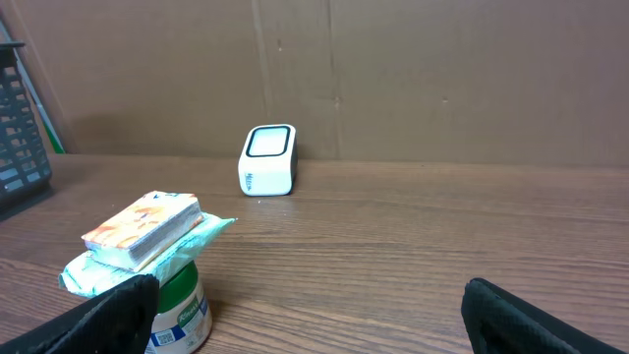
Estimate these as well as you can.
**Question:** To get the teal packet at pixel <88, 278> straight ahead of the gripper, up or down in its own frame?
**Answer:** down

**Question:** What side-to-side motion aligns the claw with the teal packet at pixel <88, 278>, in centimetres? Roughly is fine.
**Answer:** left 16 cm

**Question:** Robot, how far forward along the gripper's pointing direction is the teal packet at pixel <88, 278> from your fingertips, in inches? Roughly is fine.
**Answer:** 4 in

